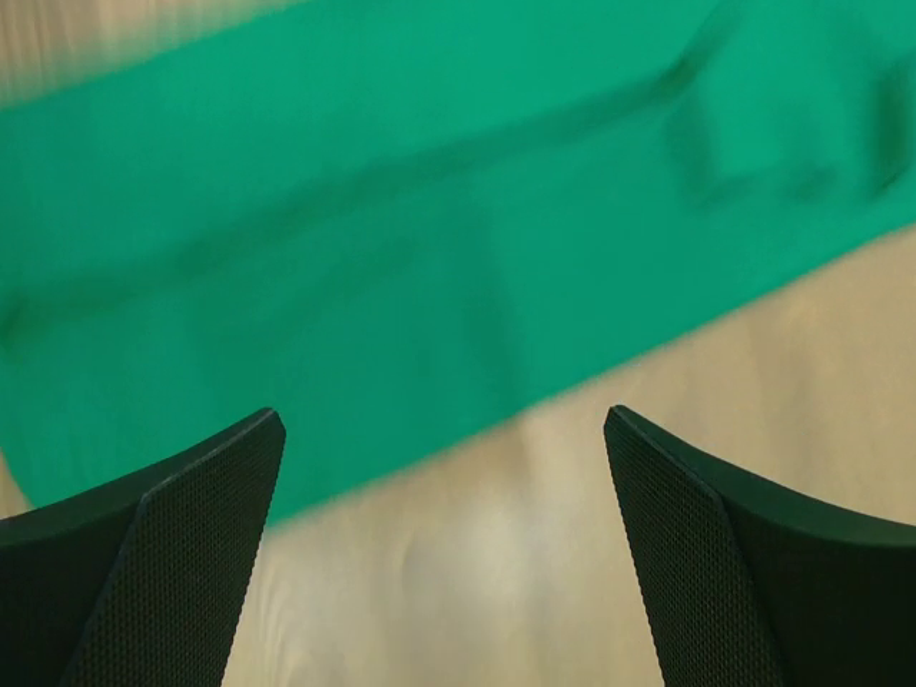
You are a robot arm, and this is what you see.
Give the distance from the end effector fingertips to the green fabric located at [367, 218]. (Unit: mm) 163
